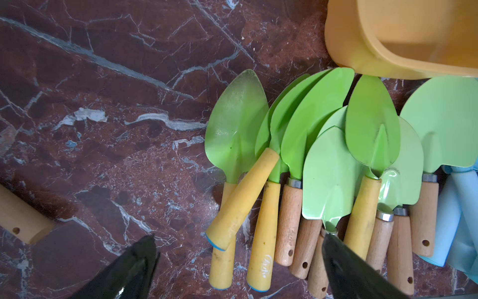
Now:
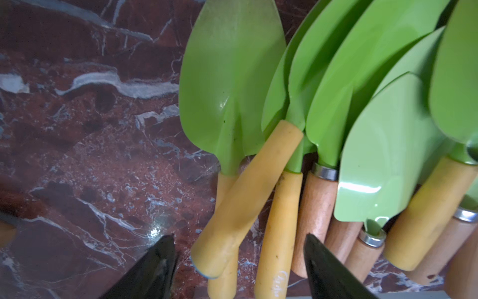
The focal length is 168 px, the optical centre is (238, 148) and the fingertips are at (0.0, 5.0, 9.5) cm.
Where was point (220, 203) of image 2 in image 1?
[225, 201]
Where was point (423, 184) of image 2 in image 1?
[357, 196]
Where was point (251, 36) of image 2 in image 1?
[250, 102]
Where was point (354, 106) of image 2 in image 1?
[308, 143]
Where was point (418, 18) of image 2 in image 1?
[334, 100]
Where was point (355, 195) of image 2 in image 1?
[313, 198]
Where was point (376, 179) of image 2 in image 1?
[325, 187]
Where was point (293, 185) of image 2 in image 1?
[274, 191]
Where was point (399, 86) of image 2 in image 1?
[330, 132]
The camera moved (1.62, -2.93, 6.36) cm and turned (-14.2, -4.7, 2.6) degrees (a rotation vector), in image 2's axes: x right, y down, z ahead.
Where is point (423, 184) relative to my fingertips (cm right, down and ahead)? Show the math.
In image 1: (357, 196)
Lens distortion: small
Corrected for the turn = (357, 196) rotated by (14.2, 4.7, -2.6) degrees = (375, 149)
Disparity in x = 375 − 423 = -48 px
Pixels from centre = 375 − 238 = 137 px
Depth = (focal length × move right − pixels from centre × move ahead) / disparity = (168 × 1.62 − 137 × 6.36) / (-48) = (272.16 − 871.32) / (-48) = -599.16 / (-48) = 12.5 cm
Right of the camera ≈ 13.9 cm
Down from the camera ≈ 2.5 cm
Offset = (right, down, depth) − fingertips = (13.9, 2.5, 12.5) − (0.0, 5.0, 9.5) = (13.9, -2.5, 3.0) cm
Between the fingers? no
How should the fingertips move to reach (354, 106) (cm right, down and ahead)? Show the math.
In image 1: (308, 143)
Lens distortion: small
Corrected for the turn = (308, 143) rotated by (14.2, 4.7, -2.6) degrees = (327, 95)
Disparity in x = 327 − 354 = -27 px
Pixels from centre = 327 − 238 = 89 px
Depth = (focal length × move right − pixels from centre × move ahead) / disparity = (168 × 1.62 − 89 × 6.36) / (-27) = (272.16 − 566.04) / (-27) = -293.88 / (-27) = 10.9 cm
Right of the camera = (x − centre x) × depth / focal length = (354 − 238) × 10.9 / 168 = 7.5 cm
Down from the camera = (y − centre y) × depth / focal length = (106 − 148) × 10.9 / 168 = -2.7 cm
Offset = (right, down, depth) − fingertips = (7.5, -2.7, 10.9) − (0.0, 5.0, 9.5) = (7.5, -7.7, 1.4) cm
Between the fingers? no
